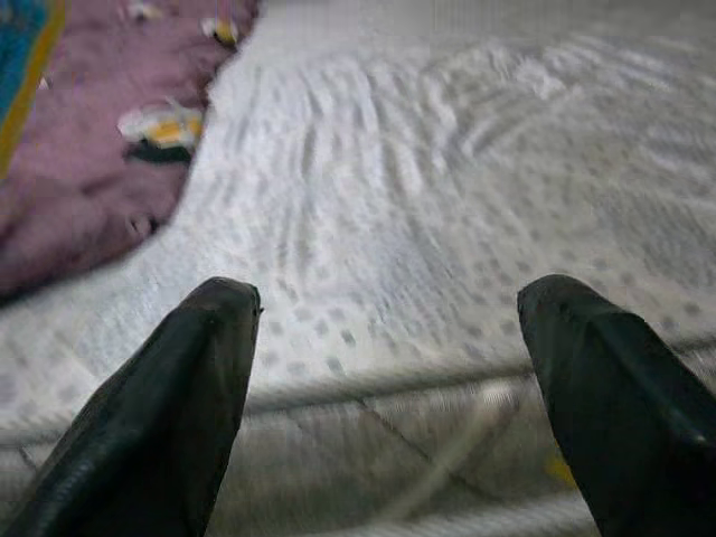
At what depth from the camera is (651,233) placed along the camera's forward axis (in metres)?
0.27

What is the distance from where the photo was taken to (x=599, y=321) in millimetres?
73

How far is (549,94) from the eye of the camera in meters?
0.48

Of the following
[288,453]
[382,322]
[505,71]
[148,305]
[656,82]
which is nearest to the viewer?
[288,453]

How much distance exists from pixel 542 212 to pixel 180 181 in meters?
0.28

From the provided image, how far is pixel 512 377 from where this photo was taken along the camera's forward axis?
203mm

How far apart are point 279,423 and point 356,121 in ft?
1.13

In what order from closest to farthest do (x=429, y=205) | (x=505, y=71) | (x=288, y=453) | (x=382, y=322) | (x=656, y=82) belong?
(x=288, y=453), (x=382, y=322), (x=429, y=205), (x=656, y=82), (x=505, y=71)

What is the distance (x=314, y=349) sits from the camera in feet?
0.73

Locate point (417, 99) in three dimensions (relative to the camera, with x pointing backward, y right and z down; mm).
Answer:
(-506, 65, -183)

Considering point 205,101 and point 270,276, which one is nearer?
point 270,276

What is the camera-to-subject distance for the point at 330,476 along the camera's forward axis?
20.1 cm

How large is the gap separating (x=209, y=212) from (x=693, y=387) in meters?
0.33

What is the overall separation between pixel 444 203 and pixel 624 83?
31.4 cm

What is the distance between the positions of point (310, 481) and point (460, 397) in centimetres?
7.6

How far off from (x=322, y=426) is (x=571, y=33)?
716mm

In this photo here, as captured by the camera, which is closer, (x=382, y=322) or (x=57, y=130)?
(x=382, y=322)

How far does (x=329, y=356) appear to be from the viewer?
0.22 meters

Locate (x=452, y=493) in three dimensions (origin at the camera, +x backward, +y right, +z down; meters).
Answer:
(-0.206, 0.042, 0.104)

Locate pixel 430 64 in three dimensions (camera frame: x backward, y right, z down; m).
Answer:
(-0.611, 0.095, -0.268)

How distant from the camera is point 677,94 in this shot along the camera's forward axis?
447 millimetres

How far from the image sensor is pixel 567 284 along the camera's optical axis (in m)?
0.09

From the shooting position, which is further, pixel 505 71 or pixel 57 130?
pixel 505 71
